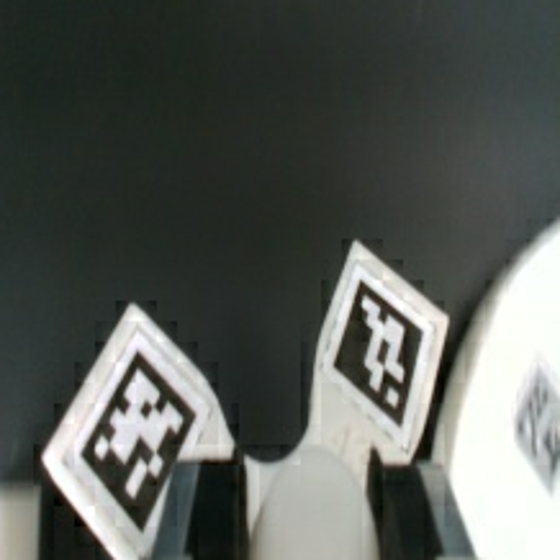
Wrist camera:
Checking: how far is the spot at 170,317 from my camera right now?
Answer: 17.6 centimeters
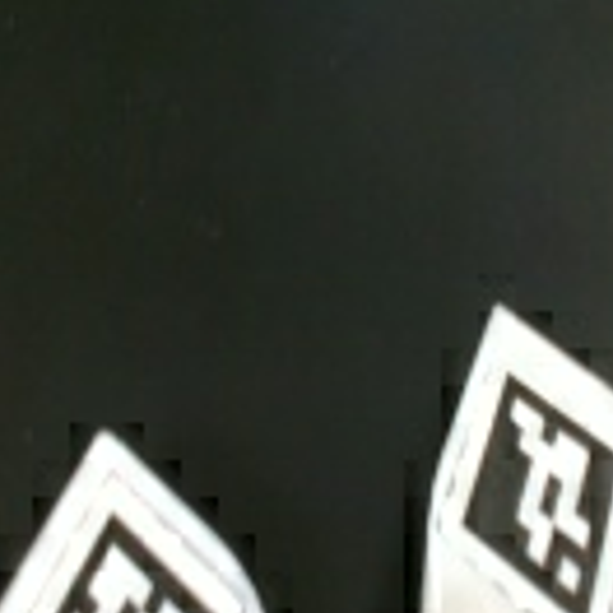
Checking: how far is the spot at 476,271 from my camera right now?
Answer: 14.6 centimeters
